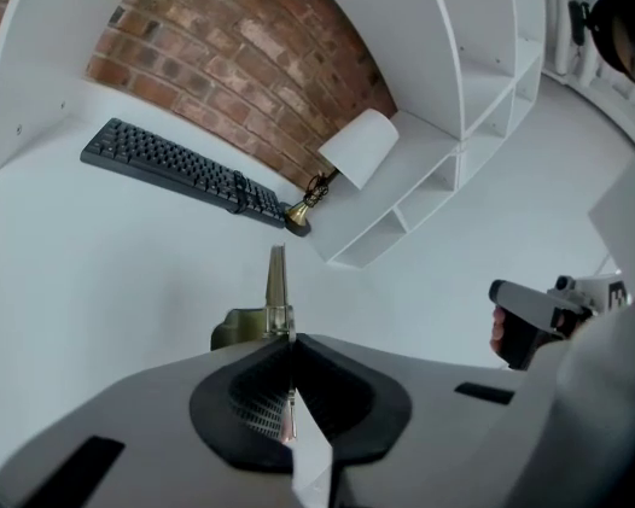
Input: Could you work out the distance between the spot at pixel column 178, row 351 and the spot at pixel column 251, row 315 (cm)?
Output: 12.1 centimetres.
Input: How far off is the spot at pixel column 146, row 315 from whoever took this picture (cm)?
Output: 13.4 centimetres.
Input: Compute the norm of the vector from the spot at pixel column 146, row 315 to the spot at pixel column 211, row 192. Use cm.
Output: 24.1 centimetres.
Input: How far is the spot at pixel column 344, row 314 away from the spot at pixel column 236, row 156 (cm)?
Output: 48.3 centimetres.
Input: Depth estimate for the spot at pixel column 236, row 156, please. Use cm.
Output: 38.6 centimetres.
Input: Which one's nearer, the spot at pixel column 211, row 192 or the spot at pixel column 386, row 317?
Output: The spot at pixel column 211, row 192.
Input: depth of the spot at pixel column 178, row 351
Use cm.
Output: 14.1 centimetres.
